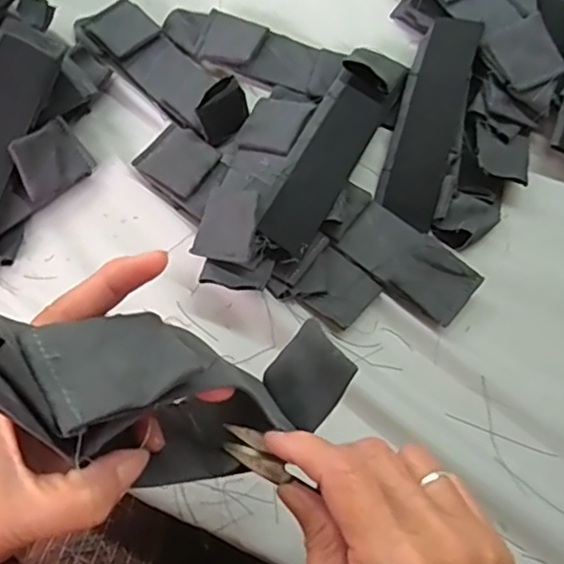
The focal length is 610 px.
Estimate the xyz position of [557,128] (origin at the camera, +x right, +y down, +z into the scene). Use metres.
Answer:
(0.209, -0.117, 0.466)

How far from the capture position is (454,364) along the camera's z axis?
16.70 inches

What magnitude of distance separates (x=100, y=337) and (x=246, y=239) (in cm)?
19.4

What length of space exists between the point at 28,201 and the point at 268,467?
11.32 inches

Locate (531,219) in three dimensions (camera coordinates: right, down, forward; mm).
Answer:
(190, -47, 466)

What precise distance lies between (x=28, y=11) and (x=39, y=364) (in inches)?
14.75

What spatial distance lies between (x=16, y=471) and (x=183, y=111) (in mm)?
323

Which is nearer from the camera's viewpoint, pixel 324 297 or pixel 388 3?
pixel 324 297

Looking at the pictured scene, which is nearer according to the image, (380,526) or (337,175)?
(380,526)

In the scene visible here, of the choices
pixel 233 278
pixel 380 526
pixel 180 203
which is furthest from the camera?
pixel 180 203

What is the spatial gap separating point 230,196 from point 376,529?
0.263 meters

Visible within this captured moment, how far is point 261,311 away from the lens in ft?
1.417

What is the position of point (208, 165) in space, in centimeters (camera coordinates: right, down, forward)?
(-5.4, -8.5, 44.9)

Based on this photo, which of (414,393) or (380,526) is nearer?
(380,526)

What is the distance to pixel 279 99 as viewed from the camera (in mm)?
486

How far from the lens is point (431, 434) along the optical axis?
413mm

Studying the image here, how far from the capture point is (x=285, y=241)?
1.365ft

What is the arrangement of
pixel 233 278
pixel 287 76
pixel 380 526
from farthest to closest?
pixel 287 76
pixel 233 278
pixel 380 526

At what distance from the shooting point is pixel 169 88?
480 millimetres

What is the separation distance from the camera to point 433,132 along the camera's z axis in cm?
46.9

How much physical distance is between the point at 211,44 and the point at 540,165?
0.283 m

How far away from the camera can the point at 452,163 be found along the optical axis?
45.8 centimetres

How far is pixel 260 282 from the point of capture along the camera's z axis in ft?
1.344
